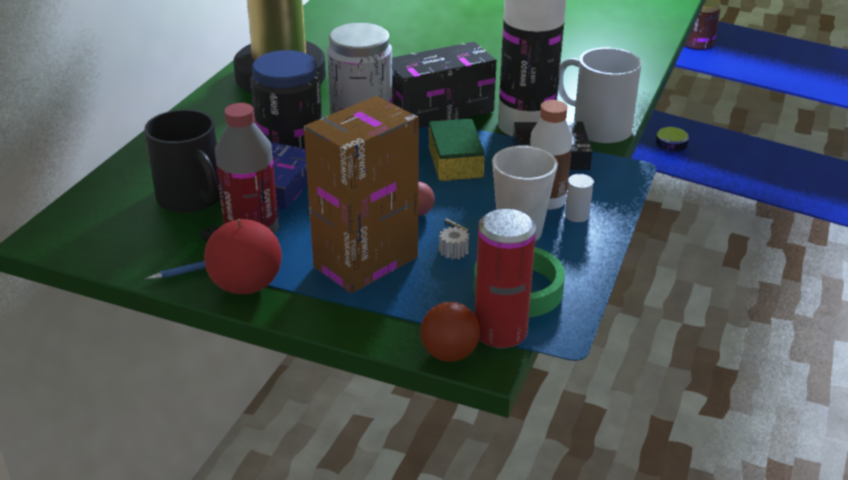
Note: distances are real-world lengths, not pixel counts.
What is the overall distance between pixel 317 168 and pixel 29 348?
56.3 cm

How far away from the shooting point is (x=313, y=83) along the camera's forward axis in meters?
1.276

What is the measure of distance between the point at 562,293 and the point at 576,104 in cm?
36.6

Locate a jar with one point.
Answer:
(358,65)

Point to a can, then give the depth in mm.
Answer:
(504, 277), 966 mm

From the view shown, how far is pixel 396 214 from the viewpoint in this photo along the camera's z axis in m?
1.085

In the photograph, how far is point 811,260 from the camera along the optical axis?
7.973ft

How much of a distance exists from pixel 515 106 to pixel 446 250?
0.286 meters

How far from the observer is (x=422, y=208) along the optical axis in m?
1.187

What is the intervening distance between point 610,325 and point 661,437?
330 mm

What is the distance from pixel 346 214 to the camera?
1034 mm

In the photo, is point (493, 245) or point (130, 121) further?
point (130, 121)

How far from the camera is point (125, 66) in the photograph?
142.0 cm

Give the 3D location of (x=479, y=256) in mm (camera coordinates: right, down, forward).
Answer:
(52, 15, 974)

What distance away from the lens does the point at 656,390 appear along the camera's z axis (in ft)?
6.796

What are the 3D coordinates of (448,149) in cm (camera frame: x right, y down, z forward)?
(3.0, -10.9, 126.0)

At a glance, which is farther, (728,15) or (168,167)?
(728,15)

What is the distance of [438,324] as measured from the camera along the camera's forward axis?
3.204 ft

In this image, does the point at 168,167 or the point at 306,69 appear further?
the point at 306,69
